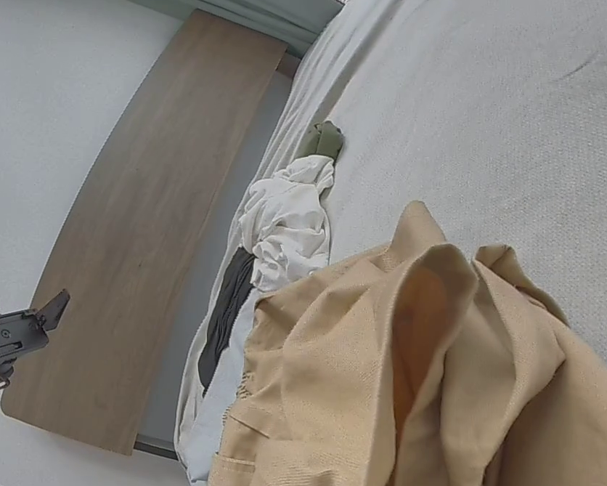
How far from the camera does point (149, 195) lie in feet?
3.632

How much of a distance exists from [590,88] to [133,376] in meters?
1.093

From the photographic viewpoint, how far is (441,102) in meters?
0.323

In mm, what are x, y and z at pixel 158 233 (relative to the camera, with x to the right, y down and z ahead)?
(-426, -35, 1083)

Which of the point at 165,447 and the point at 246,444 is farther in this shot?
the point at 165,447

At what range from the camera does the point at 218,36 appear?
4.422ft

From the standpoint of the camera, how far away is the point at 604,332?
11.9 centimetres

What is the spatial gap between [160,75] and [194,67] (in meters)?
0.124

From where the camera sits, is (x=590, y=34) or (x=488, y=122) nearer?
(x=590, y=34)

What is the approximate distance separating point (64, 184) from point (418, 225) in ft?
3.982

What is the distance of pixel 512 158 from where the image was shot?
212mm

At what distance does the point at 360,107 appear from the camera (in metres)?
0.530

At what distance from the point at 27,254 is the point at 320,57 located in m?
1.026

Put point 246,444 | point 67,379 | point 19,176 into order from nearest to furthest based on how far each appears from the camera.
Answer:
point 246,444, point 67,379, point 19,176

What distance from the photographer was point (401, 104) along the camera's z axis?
1.322 feet

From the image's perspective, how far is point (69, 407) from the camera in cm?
86.5

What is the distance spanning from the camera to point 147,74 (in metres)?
1.220

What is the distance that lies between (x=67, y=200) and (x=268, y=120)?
29.26 inches

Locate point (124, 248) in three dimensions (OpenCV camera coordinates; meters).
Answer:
(-0.516, 0.006, 1.039)

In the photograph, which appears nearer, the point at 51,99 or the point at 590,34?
the point at 590,34

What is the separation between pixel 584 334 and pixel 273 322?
26.2 centimetres

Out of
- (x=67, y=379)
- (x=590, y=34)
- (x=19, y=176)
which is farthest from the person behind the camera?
(x=19, y=176)

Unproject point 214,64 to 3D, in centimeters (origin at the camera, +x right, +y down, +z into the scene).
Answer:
(-32.3, -64.7, 130.7)
